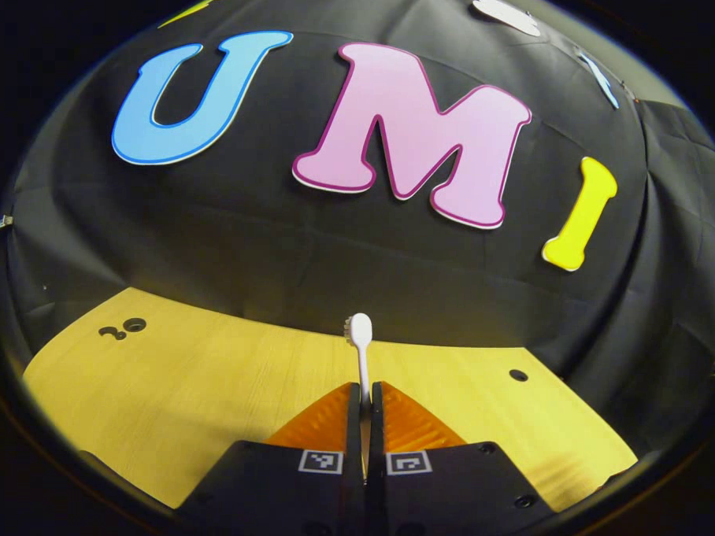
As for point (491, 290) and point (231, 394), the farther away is point (491, 290).
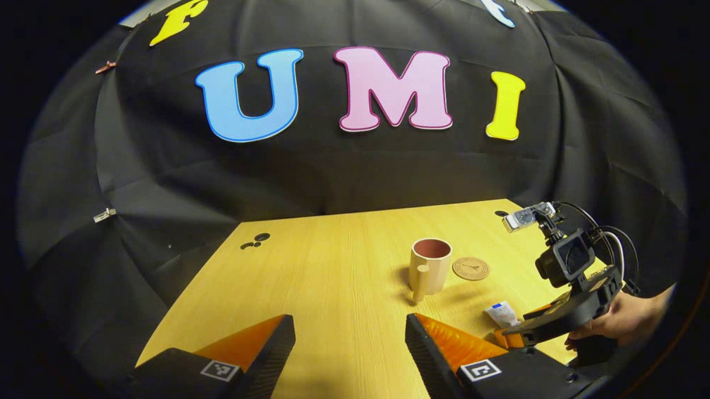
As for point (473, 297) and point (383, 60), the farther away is point (383, 60).
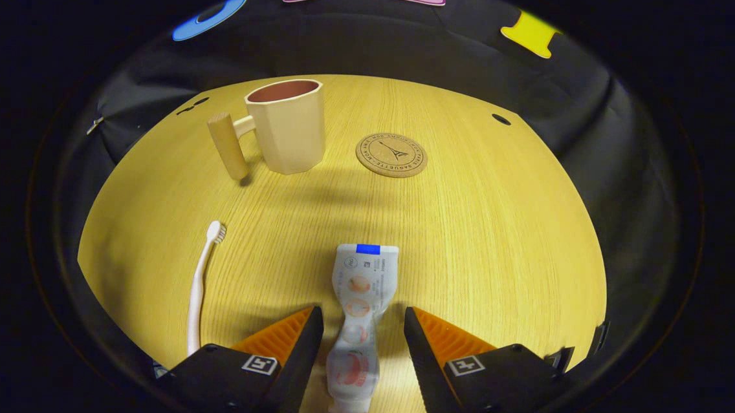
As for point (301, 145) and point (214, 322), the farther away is point (301, 145).
